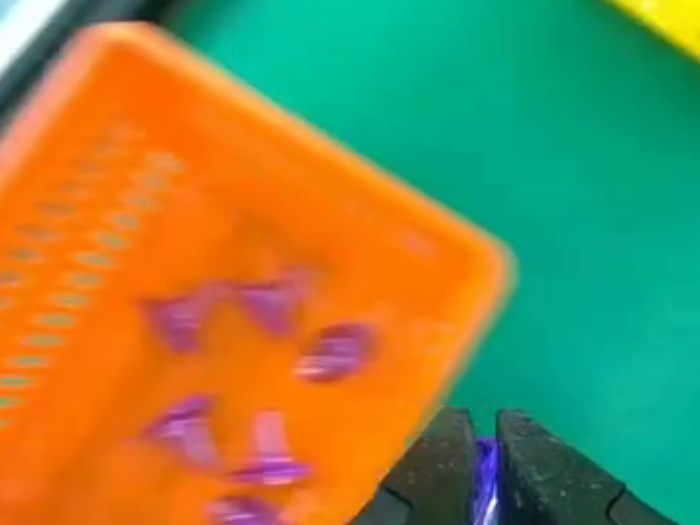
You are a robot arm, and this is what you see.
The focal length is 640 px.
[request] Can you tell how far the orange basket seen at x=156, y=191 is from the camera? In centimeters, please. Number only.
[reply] 18.9
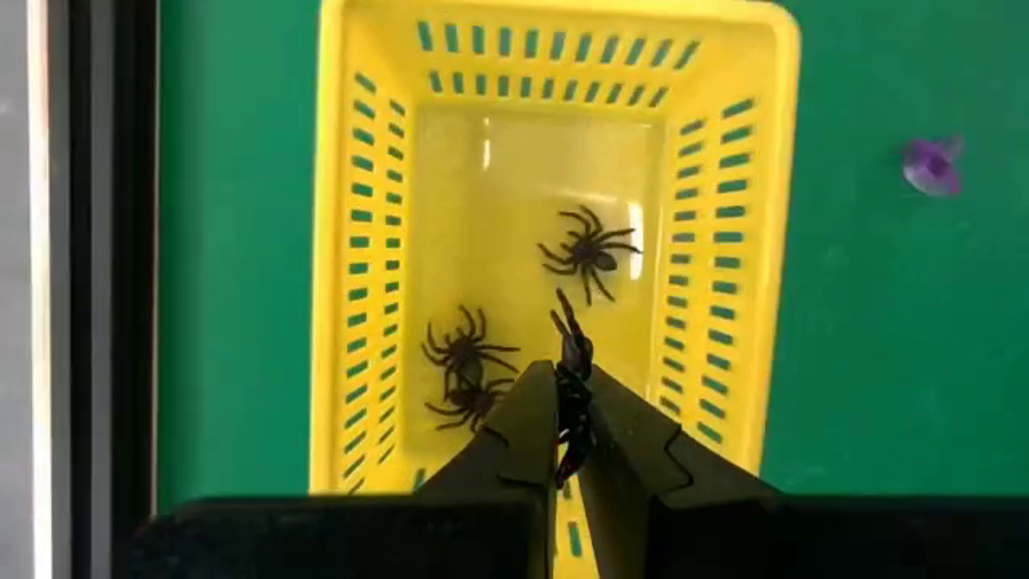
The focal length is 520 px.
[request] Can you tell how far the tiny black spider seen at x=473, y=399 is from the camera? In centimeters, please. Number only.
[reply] 18.1
